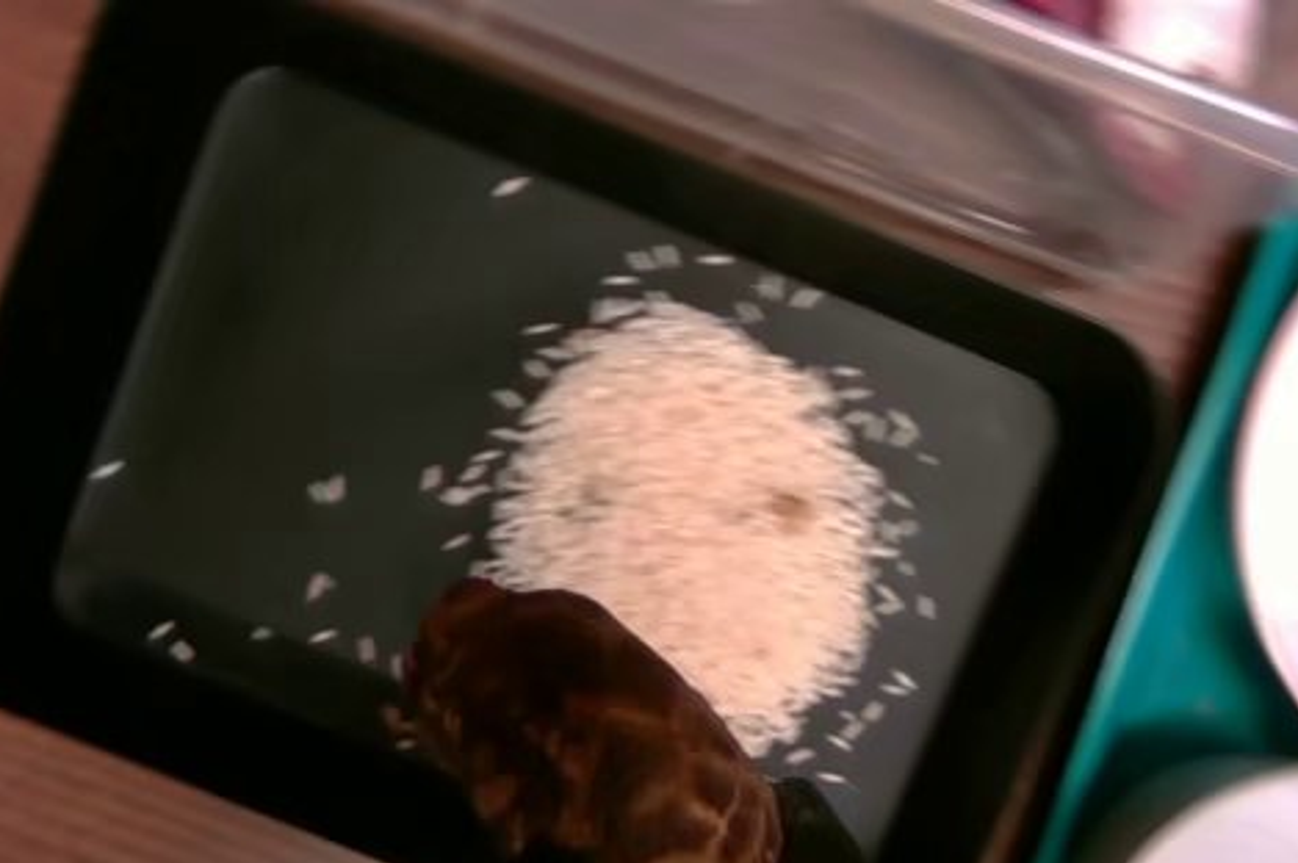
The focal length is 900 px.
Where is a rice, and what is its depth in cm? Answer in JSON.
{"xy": [693, 499], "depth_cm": 24.6}
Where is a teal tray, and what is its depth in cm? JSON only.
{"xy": [1191, 701], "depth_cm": 25.5}
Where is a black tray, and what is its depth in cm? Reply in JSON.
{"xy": [261, 391], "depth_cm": 24.8}
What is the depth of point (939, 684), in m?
0.254
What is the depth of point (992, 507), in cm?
25.1
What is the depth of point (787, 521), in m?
0.248
